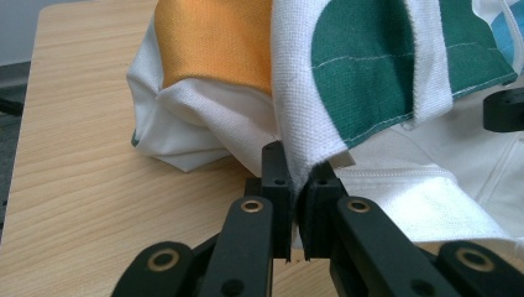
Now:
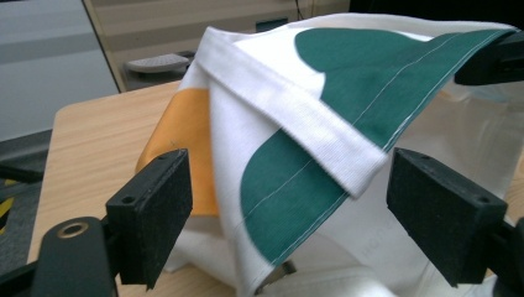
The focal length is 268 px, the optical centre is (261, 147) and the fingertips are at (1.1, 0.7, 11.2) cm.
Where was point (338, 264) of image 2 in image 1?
[413, 165]
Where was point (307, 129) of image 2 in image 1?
out of view
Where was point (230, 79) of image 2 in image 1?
out of view
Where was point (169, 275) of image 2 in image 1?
[186, 175]
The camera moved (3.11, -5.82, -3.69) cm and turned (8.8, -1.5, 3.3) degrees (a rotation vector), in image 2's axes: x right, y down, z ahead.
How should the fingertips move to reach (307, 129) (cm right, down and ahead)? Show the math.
Match in image 1: out of view, so can't triangulate
Depth ≈ 12.8 cm
Right of the camera = (x - centre x) · depth / focal length = (307 - 261) · 12.8 / 268 = 2.2 cm
Down from the camera = (y - centre y) · depth / focal length = (129 - 147) · 12.8 / 268 = -0.9 cm
Offset = (right, down, depth) - fingertips = (2.2, -0.9, 12.8) - (1.1, 0.7, 11.2) = (1.1, -1.6, 1.6) cm
Is that point where the fingertips would close? no
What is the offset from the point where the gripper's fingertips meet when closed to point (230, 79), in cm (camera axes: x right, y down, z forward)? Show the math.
Match in image 1: out of view, so can't triangulate
Depth ≈ 15.5 cm
Right of the camera = (x - centre x) · depth / focal length = (230 - 261) · 15.5 / 268 = -1.8 cm
Down from the camera = (y - centre y) · depth / focal length = (79 - 147) · 15.5 / 268 = -3.9 cm
Offset = (right, down, depth) - fingertips = (-1.8, -3.9, 15.5) - (1.1, 0.7, 11.2) = (-2.9, -4.6, 4.3) cm
Is that point where the fingertips would close? no
